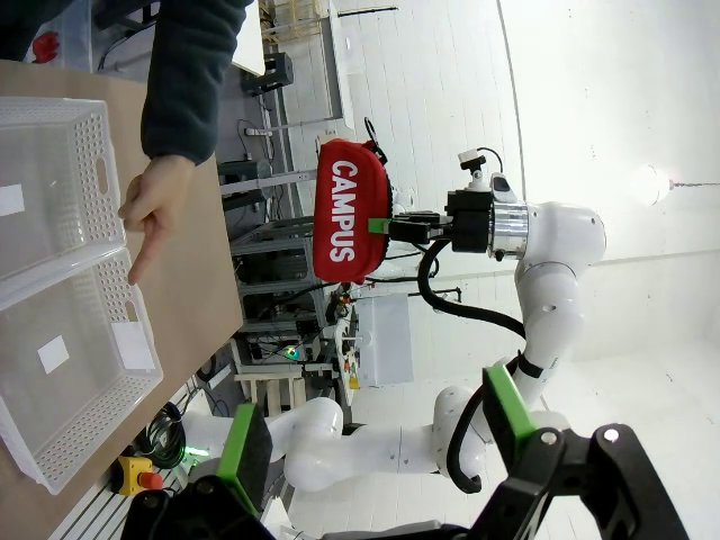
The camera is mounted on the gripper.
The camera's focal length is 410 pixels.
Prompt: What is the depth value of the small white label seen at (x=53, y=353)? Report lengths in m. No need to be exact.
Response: About 0.42 m.

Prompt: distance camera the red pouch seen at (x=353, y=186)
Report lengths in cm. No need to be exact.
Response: About 57 cm.

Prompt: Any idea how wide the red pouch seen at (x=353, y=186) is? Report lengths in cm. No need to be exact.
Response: About 11 cm.

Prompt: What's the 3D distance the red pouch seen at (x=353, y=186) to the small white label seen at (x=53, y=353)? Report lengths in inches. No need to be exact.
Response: About 19 in.

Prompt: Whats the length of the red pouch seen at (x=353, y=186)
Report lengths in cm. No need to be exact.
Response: About 20 cm.

